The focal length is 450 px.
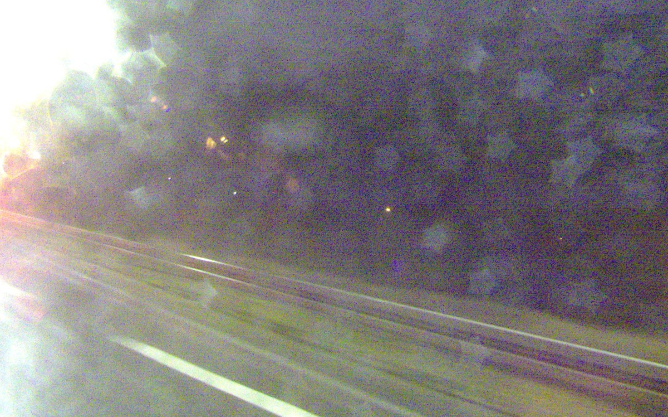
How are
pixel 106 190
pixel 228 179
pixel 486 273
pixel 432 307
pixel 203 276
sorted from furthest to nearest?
pixel 106 190 > pixel 228 179 > pixel 486 273 > pixel 432 307 > pixel 203 276

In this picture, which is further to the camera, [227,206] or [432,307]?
[227,206]

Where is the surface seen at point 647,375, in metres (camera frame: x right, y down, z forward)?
(4.65, 2.39, 6.63)

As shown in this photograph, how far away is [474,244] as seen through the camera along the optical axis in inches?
643

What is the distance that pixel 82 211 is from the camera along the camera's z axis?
26273 mm

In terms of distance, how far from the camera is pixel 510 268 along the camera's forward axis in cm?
1410

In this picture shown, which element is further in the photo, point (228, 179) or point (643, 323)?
point (228, 179)

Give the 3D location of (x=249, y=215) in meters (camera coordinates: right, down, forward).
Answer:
(-4.47, 0.39, 23.62)

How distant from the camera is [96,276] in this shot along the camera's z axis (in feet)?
29.0

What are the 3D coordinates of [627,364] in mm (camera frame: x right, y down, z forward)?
(4784, 2460, 7288)

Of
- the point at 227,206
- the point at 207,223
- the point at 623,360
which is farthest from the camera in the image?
the point at 207,223

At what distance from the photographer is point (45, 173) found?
3124 centimetres

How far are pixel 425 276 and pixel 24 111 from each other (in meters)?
15.5

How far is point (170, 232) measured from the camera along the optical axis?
76.2ft

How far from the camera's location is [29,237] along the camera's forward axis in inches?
609

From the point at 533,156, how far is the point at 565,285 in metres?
4.01

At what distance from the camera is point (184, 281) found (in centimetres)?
956

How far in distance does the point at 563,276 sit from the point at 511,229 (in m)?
2.31

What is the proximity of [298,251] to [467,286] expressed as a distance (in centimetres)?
775

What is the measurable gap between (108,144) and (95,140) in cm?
695

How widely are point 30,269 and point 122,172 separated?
13.7 m

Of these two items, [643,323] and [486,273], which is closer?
[643,323]

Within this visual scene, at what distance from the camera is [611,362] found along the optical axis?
24.1 feet
